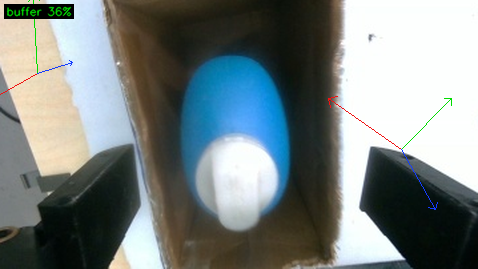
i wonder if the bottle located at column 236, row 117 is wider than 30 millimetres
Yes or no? Yes.
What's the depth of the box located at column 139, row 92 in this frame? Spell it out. One hundred thirty-seven millimetres.
